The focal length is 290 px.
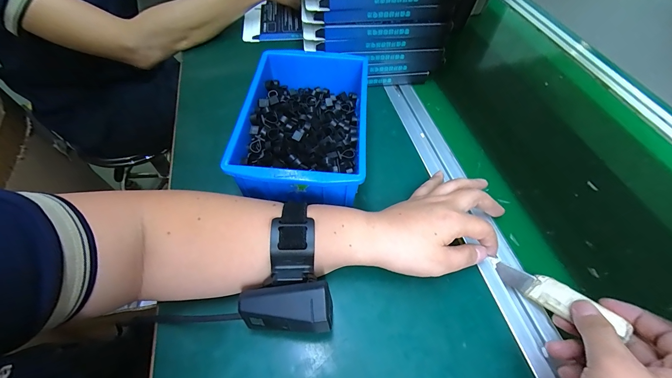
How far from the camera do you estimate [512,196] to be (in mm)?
341

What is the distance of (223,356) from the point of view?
0.783 ft

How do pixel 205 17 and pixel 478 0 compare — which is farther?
pixel 478 0

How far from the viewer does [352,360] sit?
24.0 centimetres

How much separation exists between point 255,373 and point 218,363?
1.24 inches

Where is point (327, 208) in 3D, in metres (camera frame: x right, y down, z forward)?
(-0.008, 0.018, 0.264)

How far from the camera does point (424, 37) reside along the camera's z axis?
1.299 feet

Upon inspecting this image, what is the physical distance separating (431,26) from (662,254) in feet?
1.19

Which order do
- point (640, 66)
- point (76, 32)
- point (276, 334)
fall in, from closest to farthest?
point (640, 66), point (276, 334), point (76, 32)

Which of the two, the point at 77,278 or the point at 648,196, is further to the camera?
the point at 648,196

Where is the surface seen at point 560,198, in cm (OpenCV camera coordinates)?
(26.1, 1.1, 34.0)

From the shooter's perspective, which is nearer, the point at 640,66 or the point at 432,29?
the point at 640,66

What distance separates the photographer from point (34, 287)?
176mm

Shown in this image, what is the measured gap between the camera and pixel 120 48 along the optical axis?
44.5 centimetres

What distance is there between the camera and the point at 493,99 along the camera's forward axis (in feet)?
1.45

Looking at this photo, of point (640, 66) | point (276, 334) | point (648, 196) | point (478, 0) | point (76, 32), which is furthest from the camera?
point (478, 0)

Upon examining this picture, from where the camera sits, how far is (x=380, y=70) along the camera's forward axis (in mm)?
429

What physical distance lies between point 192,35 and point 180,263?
0.42 m

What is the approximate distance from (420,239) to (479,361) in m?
0.11

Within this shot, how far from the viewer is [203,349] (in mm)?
241

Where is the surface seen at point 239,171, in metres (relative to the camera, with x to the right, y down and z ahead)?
(-0.088, -0.016, 0.267)

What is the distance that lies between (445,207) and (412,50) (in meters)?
0.26

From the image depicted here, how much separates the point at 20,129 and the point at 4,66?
0.14 meters
